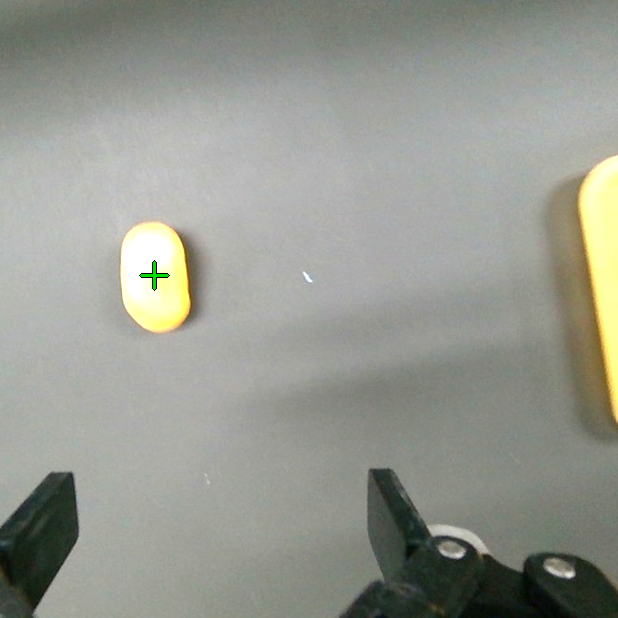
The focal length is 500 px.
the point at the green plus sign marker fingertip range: 0.279 metres
